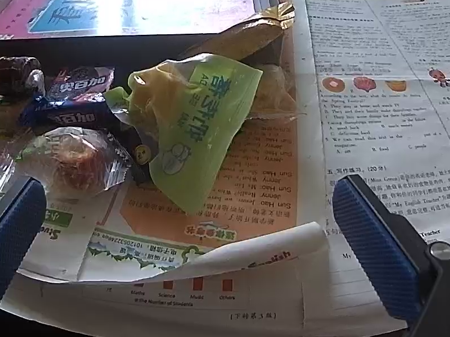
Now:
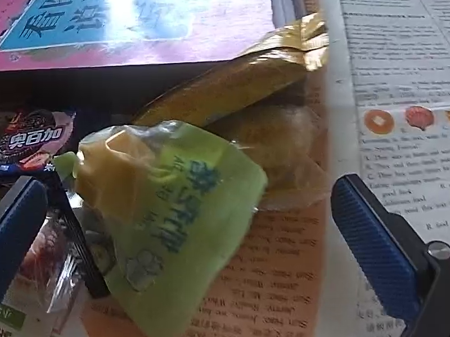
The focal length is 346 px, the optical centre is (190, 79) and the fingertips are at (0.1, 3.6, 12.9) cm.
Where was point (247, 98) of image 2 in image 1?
[241, 51]
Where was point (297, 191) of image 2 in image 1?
[276, 112]
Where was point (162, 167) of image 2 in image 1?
[193, 82]
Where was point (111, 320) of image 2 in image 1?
[144, 211]
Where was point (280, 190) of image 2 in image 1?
[264, 109]
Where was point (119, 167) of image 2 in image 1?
[166, 81]
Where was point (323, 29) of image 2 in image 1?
[291, 9]
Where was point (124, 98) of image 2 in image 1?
[150, 59]
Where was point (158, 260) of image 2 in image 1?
[187, 149]
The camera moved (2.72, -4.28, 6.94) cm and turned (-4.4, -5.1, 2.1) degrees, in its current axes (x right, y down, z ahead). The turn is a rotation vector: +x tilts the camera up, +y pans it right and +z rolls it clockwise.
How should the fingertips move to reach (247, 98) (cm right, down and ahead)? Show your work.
In image 1: (241, 51)
Lens distortion: small
Without the rotation = (241, 51) rotated by (4.4, 5.1, -2.1) degrees = (272, 21)
Parallax in y = 21 - 98 = -77 px
Pixels from centre = 21 - 79 = -58 px
Depth = (focal length * move down - pixels from centre * move ahead) / parallax = (346 * (-4.28) - (-58) * 6.94) / (-77) = (-1480.88 - (-402.52)) / (-77) = -1078.36 / (-77) = 14.0 cm
Right of the camera = (x - centre x) * depth / focal length = (247 - 190) * 14.0 / 346 = 2.3 cm
Down from the camera = (y - centre y) * depth / focal length = (98 - 79) * 14.0 / 346 = 0.8 cm
Offset = (right, down, depth) - fingertips = (2.3, 0.8, 14.0) - (0.1, 3.6, 12.9) = (2.2, -2.8, 1.1) cm
Between the fingers? no
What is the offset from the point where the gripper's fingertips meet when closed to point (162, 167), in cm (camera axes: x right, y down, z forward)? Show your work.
In image 1: (193, 82)
Lens distortion: small
Without the rotation = (193, 82) rotated by (4.4, 5.1, -2.1) degrees = (224, 55)
Parallax in y = 55 - 167 = -112 px
Pixels from centre = 55 - 79 = -24 px
Depth = (focal length * move down - pixels from centre * move ahead) / parallax = (346 * (-4.28) - (-24) * 6.94) / (-112) = (-1480.88 - (-166.56)) / (-112) = -1314.32 / (-112) = 11.7 cm
Right of the camera = (x - centre x) * depth / focal length = (162 - 190) * 11.7 / 346 = -0.9 cm
Down from the camera = (y - centre y) * depth / focal length = (167 - 79) * 11.7 / 346 = 3.0 cm
Offset = (right, down, depth) - fingertips = (-0.9, 3.0, 11.7) - (0.1, 3.6, 12.9) = (-1.0, -0.6, -1.2) cm
Between the fingers? yes
